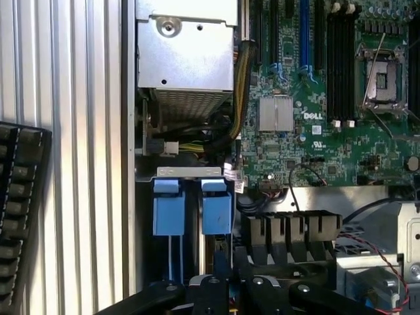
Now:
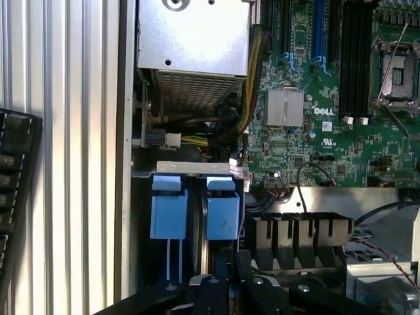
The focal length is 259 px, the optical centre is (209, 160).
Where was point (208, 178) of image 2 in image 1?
[202, 180]
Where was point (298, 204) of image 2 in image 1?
[292, 204]
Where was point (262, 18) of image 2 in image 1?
[251, 33]
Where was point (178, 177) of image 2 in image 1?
[176, 180]
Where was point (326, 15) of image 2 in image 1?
[311, 27]
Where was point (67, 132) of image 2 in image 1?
[75, 143]
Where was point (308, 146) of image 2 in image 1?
[299, 148]
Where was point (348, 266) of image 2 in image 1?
[338, 259]
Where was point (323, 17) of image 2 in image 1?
[308, 29]
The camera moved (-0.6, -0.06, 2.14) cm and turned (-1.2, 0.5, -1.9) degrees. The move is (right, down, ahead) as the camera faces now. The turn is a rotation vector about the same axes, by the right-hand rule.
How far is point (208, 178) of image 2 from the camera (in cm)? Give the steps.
Match in image 1: (202, 180)
Lens distortion: small
Corrected for the turn = (202, 180) rotated by (1.2, -0.5, 1.9) degrees = (199, 174)
Disparity in x = 199 - 208 = -9 px, too small to triangulate
Depth ≈ 15.6 cm
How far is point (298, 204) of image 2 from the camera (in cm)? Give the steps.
Match in image 1: (292, 204)
Lens distortion: small
Corrected for the turn = (292, 204) rotated by (1.2, -0.5, 1.9) degrees = (288, 201)
Disparity in x = 288 - 298 = -10 px
Pixels from centre = 288 - 209 = 79 px
Depth = (focal length × move right - pixels from centre × move ahead) / disparity = (259 × (-0.6) - 79 × 2.14) / (-10) = (-155.4 - 169.06) / (-10) = -324.46 / (-10) = 32.4 cm
